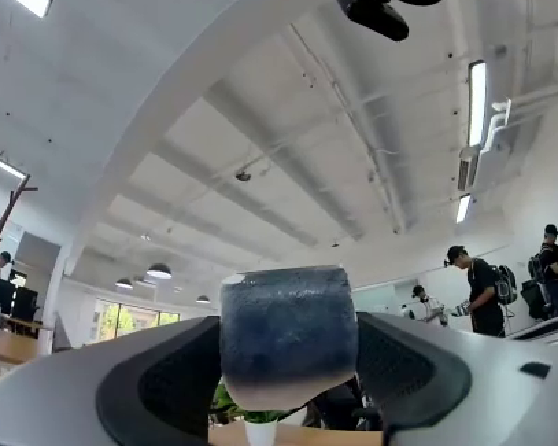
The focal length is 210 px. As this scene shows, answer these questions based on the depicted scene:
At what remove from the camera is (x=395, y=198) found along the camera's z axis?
13.026ft

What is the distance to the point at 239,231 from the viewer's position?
224.56 inches

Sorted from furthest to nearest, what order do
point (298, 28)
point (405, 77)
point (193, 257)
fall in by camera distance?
point (193, 257) > point (405, 77) > point (298, 28)

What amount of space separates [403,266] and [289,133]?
184.14 inches

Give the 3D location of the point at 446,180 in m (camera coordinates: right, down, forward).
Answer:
(3.437, -0.866, 3.508)

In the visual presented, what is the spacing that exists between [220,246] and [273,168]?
11.420ft

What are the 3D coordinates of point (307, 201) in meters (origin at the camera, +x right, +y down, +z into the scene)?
(0.639, -0.490, 4.568)

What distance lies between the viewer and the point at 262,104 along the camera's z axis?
2.519 metres

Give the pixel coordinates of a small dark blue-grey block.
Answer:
(287, 336)

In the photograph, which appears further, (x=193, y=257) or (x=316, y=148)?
(x=193, y=257)

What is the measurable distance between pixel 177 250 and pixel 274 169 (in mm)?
3851

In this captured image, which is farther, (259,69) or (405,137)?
(405,137)

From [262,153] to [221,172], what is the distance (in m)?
1.039

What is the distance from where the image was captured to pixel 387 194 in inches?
150.26

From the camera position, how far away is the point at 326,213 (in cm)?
464.0

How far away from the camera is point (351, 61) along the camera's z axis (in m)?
1.829

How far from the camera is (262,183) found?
4.039 meters

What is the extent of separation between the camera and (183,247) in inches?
227.61
